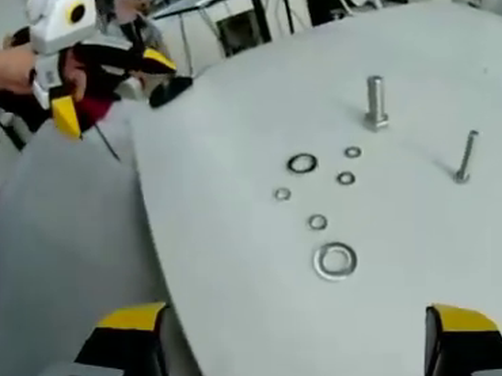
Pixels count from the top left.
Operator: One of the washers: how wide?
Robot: around 1.4 inches
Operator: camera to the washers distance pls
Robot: around 9.0 inches
